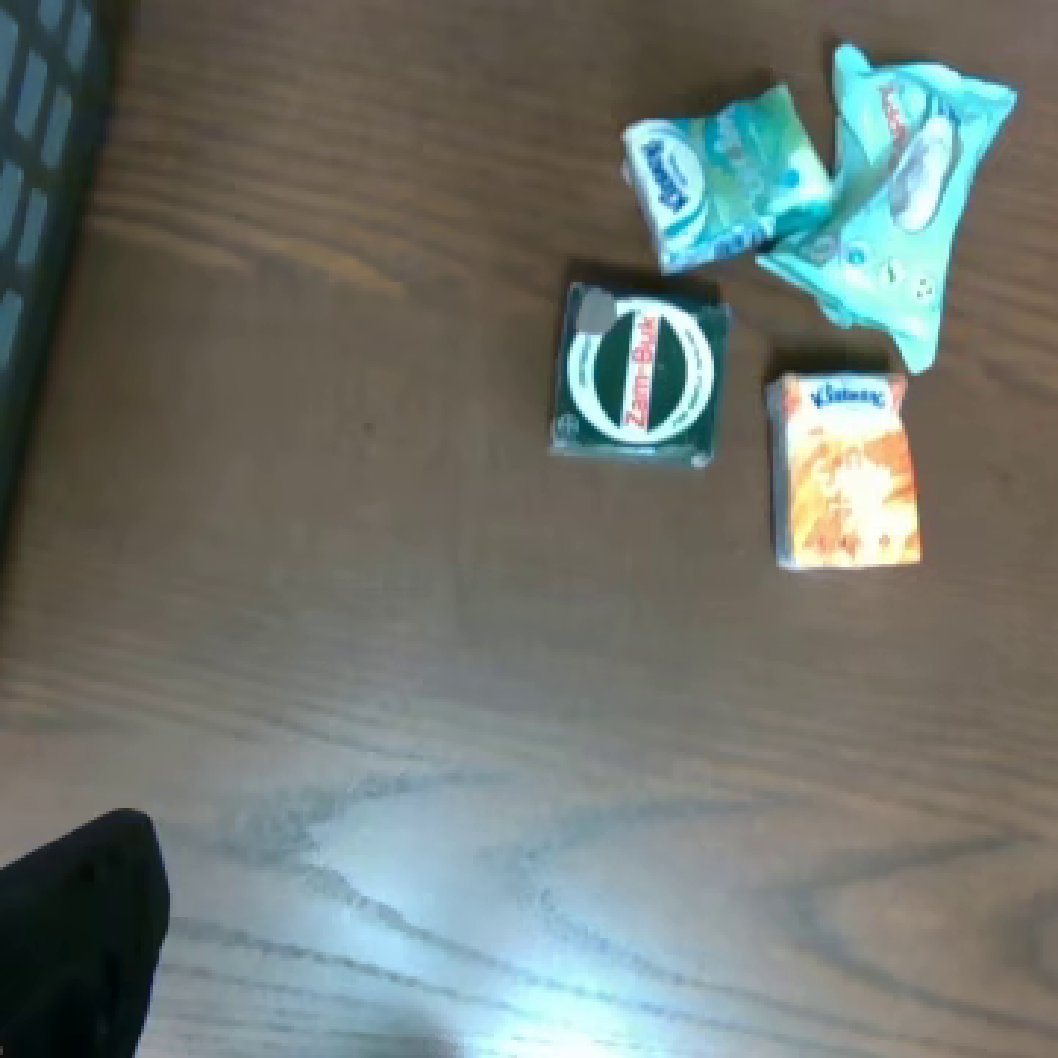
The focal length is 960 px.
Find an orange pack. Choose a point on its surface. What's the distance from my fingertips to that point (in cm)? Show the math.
Where the fingertips would meet: pixel (610, 868), depth ≈ 9.5 cm
Orange pack: pixel (841, 454), depth ≈ 35.7 cm
Ahead = object depth − fingertip depth = 35.7 − 9.5 = 26.2 cm
Right of the fingertips ≈ 8.4 cm
Down from the fingertips ≈ -6.2 cm
Straight-line distance = √(ahead² + right² + down²) = √(26.2² + 8.4² + (-6.2)²) = 28.2 cm
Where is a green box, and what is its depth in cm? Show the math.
Position in the image: (648, 339)
Edge pixels: (629, 459), (650, 292)
Size in pixels = √((650 − 629)² + (459 − 292)²) = 168 px
Physical size ≈ 6.4 cm
Depth = focal length × physical size / size in pixels = 960 × 6.4 / 168 = 36.6 cm
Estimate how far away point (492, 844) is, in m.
0.37
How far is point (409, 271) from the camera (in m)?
0.38
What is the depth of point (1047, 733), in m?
0.39
